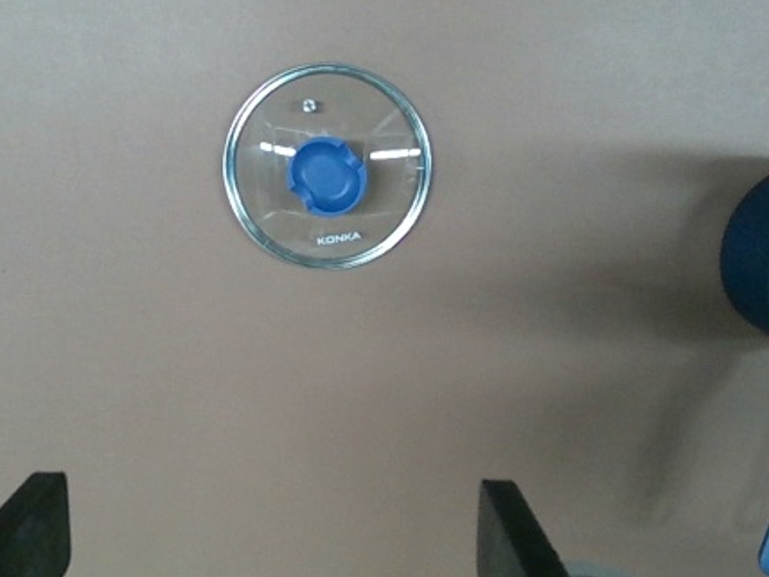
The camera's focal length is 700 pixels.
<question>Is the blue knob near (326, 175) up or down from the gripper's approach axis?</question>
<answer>It's up.</answer>
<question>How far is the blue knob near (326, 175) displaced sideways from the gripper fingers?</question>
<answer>Approximately 0.6 inches to the right.</answer>
